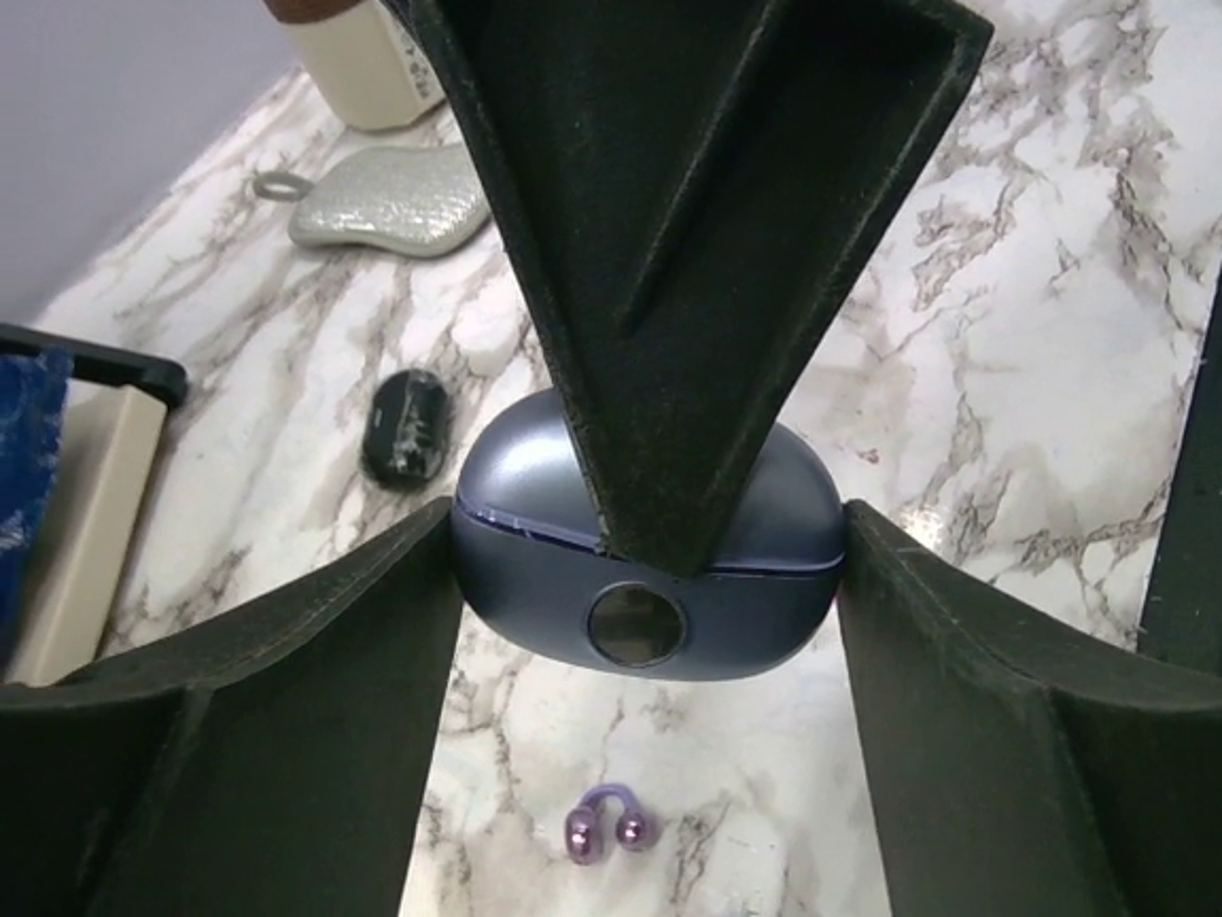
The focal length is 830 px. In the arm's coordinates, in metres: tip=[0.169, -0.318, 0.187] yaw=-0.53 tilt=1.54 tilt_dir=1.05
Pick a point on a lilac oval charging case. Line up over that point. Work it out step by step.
Lilac oval charging case: at (539, 576)
Spot straight below the gripper: (649, 522)
Error right in the image ≈ -0.014 m
Error up in the image ≈ -0.016 m
Image right, in the arm's axes = (cos(yaw), sin(yaw)) = (cos(-0.53), sin(-0.53)) = (0.863, -0.506)
Image up, in the arm's axes = (-sin(yaw), cos(yaw)) = (0.506, 0.863)
Move = error right × image right + error up × image up = -0.014 × (0.863, -0.506) + (-0.016) × (0.506, 0.863) = (-0.020, -0.007) m
Goal = tip + move = (0.169, -0.318) + (-0.020, -0.007) = (0.149, -0.325) m
Length of the move = √((-0.020)² + (-0.007)²) = 0.021 m
Lined up to begin with (within 0.02 m)? 0.021 ≥ 0.02, so no
